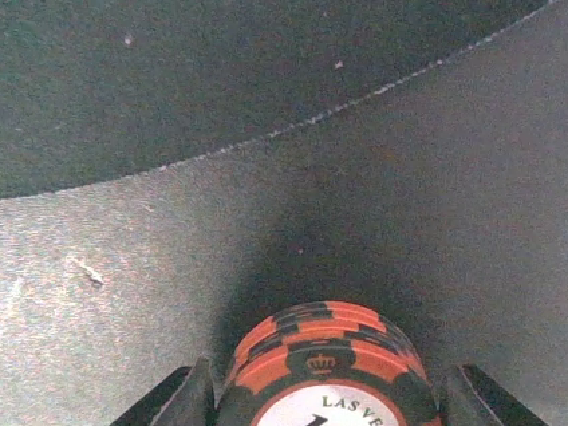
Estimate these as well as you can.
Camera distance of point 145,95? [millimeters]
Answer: 87 mm
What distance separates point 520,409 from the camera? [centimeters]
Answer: 7.0 cm
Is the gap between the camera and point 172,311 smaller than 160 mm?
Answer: yes
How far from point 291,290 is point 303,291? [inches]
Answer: 0.1 in
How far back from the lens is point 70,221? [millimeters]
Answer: 96 mm
